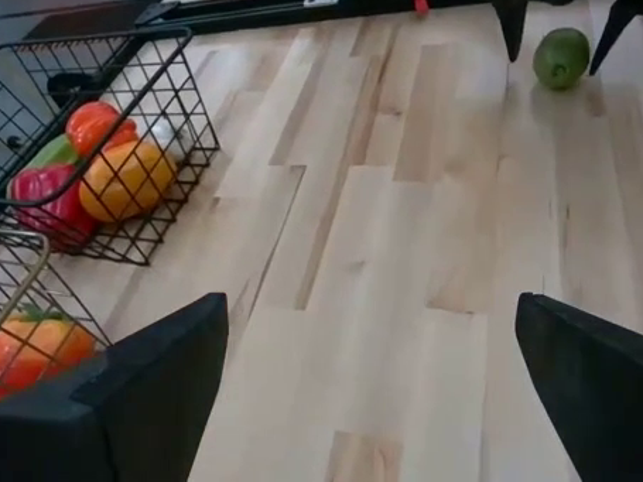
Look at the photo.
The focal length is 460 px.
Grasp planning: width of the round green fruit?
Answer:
4.6 centimetres
